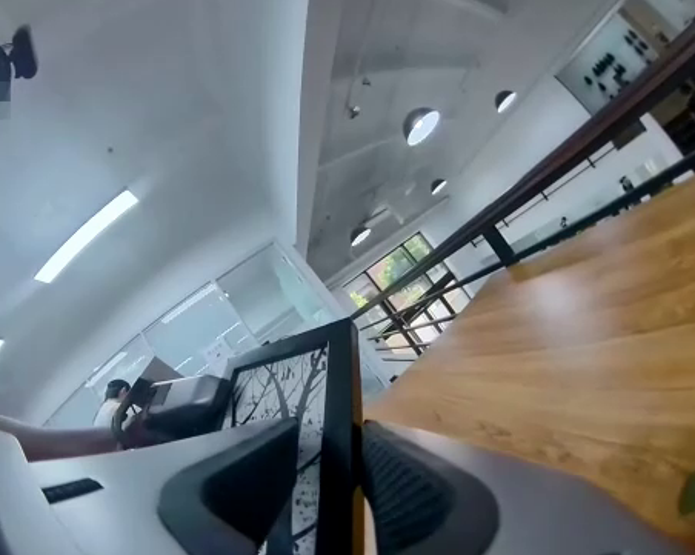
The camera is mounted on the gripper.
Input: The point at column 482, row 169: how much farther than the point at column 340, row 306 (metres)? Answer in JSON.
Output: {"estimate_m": 2.62}
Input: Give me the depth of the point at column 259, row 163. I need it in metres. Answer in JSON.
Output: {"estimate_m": 2.37}
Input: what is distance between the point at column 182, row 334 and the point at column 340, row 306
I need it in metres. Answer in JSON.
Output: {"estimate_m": 1.90}
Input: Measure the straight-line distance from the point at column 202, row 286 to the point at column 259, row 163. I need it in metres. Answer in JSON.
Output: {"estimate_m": 1.55}
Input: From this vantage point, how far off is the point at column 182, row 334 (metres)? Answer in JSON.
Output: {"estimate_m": 2.23}
